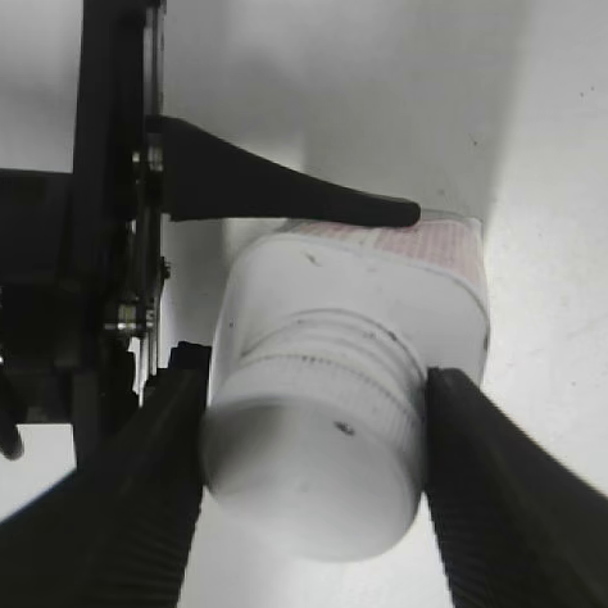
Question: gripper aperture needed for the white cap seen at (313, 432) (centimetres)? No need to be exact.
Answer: About 4 cm.

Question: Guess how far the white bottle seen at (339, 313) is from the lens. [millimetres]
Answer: 114 mm, roughly.

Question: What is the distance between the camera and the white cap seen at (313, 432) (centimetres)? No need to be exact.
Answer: About 10 cm.

